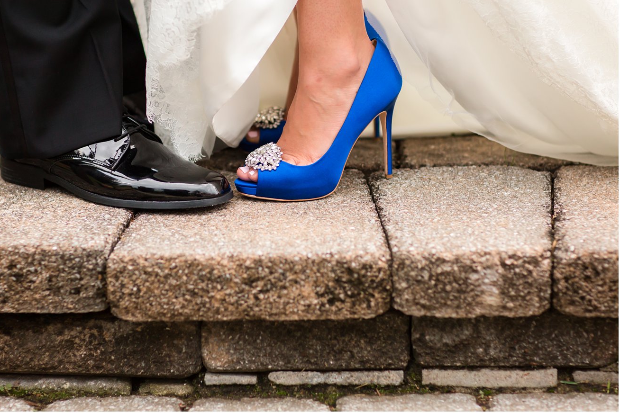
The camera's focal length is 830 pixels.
the black patent leather dress shoe at (126, 173) measured width	11.1 cm
width (the blue satin pump at (341, 147))	8.3 cm
length (the blue satin pump at (341, 147))	23.4 cm
the black patent leather dress shoe at (126, 173) maximum length	27.9 cm
the black patent leather dress shoe at (126, 173) depth estimate	100.4 cm
